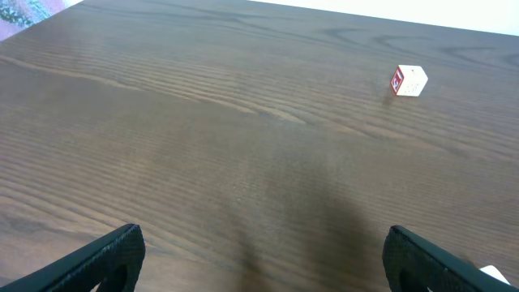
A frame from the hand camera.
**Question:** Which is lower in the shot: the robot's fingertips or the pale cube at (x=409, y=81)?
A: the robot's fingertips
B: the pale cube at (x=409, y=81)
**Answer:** A: the robot's fingertips

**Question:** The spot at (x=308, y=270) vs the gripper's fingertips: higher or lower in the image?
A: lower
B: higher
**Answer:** A: lower

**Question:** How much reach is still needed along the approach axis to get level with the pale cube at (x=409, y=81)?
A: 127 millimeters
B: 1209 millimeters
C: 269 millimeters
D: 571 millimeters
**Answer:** C: 269 millimeters

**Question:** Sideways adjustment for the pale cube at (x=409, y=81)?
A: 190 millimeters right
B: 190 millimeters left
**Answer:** A: 190 millimeters right

